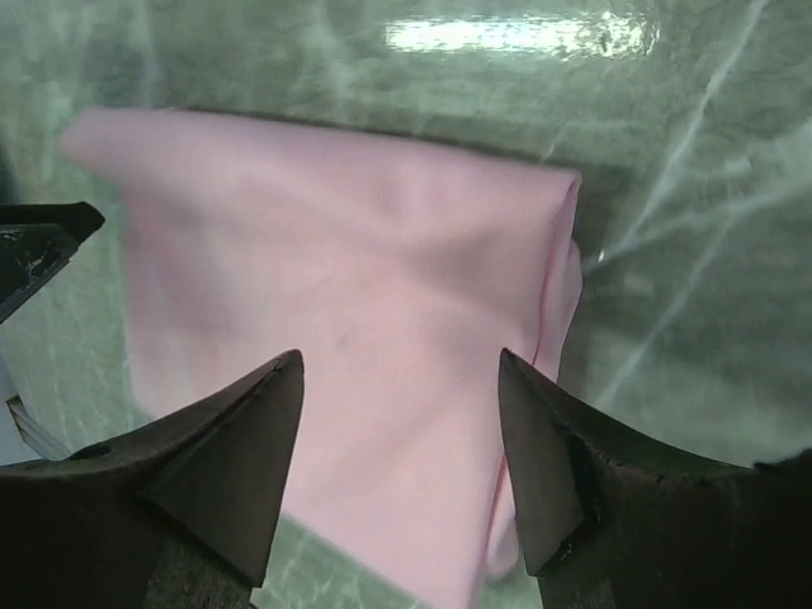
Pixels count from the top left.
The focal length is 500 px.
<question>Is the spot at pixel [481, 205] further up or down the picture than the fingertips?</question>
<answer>up</answer>
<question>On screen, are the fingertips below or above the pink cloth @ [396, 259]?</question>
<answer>below</answer>
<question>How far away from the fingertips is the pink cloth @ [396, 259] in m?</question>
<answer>0.037 m</answer>
